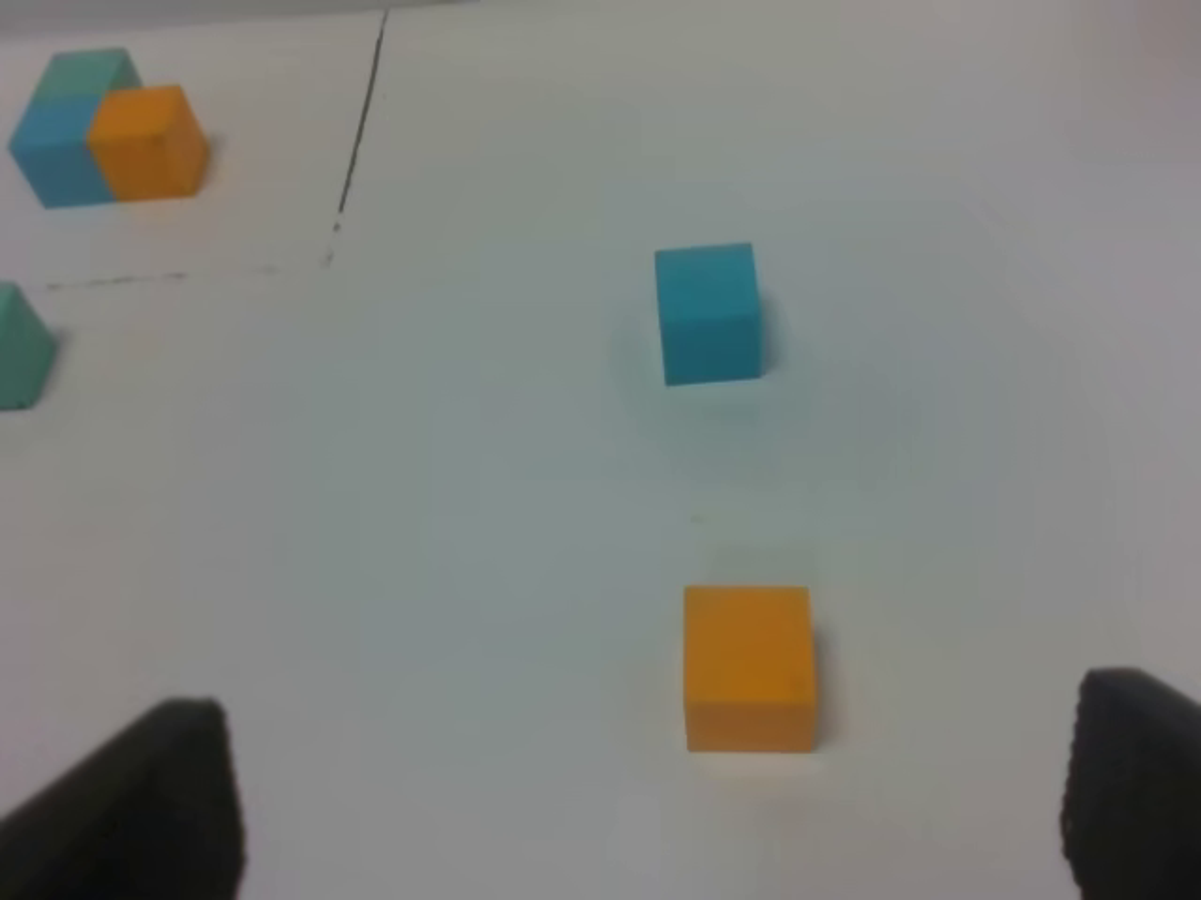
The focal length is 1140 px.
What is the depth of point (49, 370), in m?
0.490
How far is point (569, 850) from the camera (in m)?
0.349
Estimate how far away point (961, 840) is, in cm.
34.5
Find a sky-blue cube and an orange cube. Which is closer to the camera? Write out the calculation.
Sky-blue cube: at (708, 312), depth ~ 44.3 cm
Orange cube: at (749, 664), depth ~ 34.7 cm
Compare the depths: 34.7 < 44.3
Closer: orange cube
